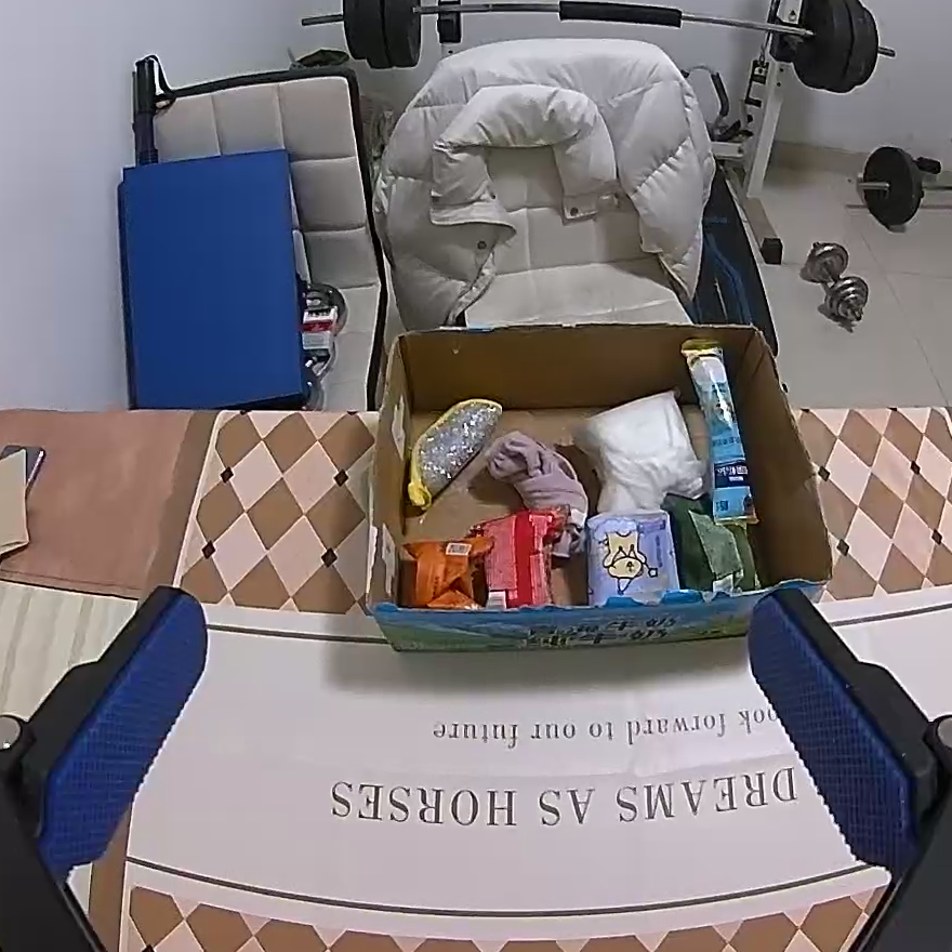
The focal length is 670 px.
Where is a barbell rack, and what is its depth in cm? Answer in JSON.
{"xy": [600, 15], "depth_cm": 156.4}
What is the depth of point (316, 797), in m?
0.434
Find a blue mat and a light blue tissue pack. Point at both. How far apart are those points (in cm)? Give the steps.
Blue mat: at (211, 267), depth ≈ 99.9 cm
Light blue tissue pack: at (627, 554), depth ≈ 50.6 cm
Offset in the image plane ≈ 63.2 cm
Depth offset = 99.9 − 50.6 = 49.3 cm
Straight-line distance = √(offset in the image plane² + depth offset²) = √(63.2² + 49.3²) = 80.2 cm
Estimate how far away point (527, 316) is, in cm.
115.7
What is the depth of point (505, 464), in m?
0.556
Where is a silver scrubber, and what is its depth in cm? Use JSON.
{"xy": [454, 443], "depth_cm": 58.2}
